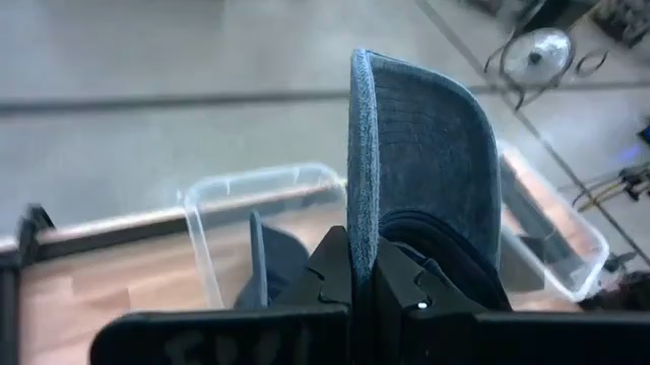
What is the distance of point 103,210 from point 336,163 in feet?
3.52

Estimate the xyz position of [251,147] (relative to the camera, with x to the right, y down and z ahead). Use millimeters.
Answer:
(-388, -194, 1671)

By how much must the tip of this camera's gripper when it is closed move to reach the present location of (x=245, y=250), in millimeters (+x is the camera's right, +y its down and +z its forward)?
(-133, 78, 380)

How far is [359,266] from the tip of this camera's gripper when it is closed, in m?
0.03

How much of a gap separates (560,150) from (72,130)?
3.25 meters

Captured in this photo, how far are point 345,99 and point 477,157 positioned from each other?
2028 mm

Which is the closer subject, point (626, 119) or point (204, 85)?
point (204, 85)

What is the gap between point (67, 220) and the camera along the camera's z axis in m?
1.21

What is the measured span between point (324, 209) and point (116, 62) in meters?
1.79

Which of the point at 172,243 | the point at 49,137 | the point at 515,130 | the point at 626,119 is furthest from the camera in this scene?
the point at 626,119

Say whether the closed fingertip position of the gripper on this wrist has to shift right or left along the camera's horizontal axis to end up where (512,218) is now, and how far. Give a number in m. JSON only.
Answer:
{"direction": "right", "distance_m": 0.401}

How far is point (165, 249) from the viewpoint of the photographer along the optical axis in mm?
453

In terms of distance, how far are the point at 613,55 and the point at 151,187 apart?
5.50 meters

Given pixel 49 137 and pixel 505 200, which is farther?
pixel 49 137

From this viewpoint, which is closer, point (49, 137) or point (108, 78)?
point (49, 137)

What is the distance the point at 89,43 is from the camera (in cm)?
178.1

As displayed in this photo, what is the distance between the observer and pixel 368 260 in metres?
0.08

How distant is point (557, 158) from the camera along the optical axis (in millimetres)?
2575

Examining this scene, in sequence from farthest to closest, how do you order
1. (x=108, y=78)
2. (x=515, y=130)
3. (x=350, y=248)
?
(x=515, y=130)
(x=108, y=78)
(x=350, y=248)

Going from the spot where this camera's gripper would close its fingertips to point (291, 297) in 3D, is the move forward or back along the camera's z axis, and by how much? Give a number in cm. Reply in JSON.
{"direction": "back", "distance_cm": 4.7}

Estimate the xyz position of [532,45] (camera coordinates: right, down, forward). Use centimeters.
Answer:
(171.6, -117.9, 272.5)

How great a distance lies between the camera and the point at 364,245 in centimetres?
8.6

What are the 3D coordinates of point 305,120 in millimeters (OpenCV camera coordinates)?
(-131, -378, 1900)

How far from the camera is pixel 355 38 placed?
260.5 cm

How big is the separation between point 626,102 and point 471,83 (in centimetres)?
228.7

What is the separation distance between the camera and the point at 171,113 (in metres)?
1.65

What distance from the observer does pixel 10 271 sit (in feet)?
1.20
